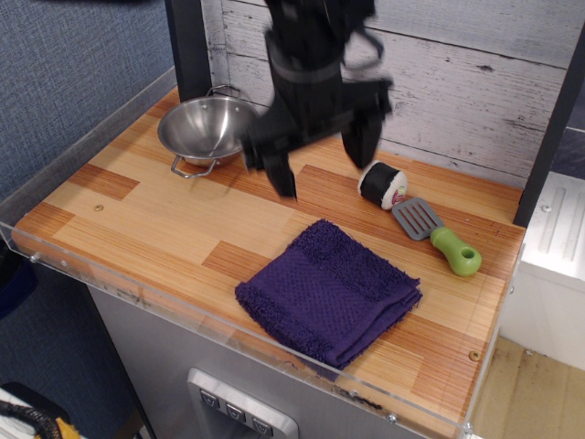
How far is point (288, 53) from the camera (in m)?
0.301
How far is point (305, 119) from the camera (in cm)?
33.0
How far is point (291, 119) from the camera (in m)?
0.340
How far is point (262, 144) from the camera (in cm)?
34.6
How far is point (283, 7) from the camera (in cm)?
27.6
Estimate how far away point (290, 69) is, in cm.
29.9
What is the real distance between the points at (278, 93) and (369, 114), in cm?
6.0
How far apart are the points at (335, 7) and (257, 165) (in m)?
0.118
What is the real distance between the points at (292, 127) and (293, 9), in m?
0.079
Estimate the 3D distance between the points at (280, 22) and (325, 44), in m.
0.026
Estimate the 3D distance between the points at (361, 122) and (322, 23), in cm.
9.1
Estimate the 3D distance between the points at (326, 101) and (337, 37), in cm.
5.0
